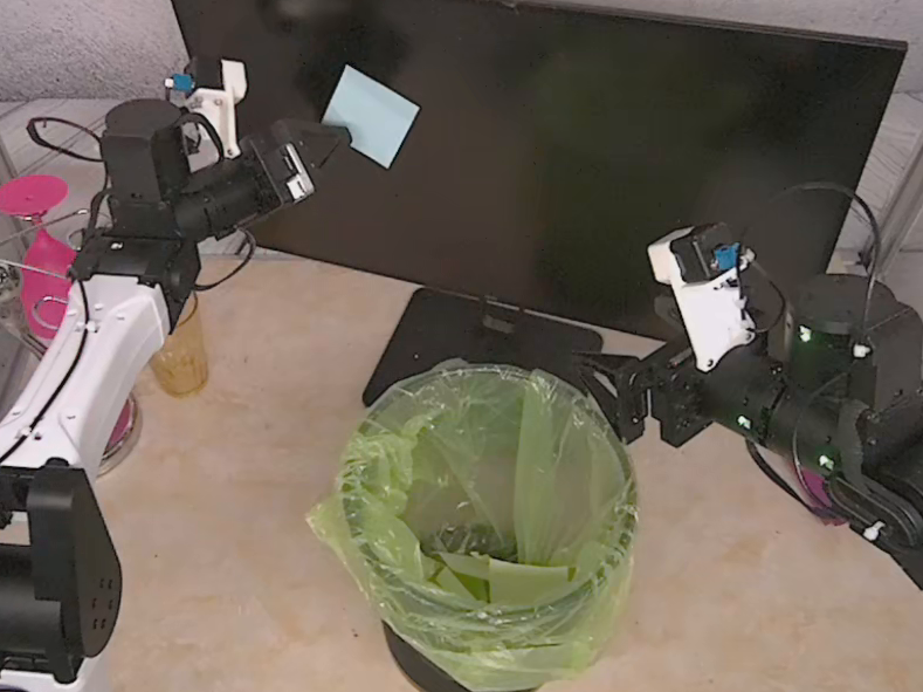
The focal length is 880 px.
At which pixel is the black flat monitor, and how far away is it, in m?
(516, 165), 1.085 m
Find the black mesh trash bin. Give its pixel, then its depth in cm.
(410, 676), 85.8 cm
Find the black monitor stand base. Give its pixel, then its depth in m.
(436, 327), 1.140 m
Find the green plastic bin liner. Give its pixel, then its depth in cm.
(484, 516), 87.6 cm
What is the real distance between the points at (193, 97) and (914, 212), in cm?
94.9
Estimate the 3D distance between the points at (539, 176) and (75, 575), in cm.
77.7
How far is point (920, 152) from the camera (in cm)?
112.4
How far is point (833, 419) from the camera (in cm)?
52.6
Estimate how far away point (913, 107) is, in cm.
108.4
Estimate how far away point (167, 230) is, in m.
0.69
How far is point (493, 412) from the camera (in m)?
0.80
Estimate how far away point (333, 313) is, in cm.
118.4
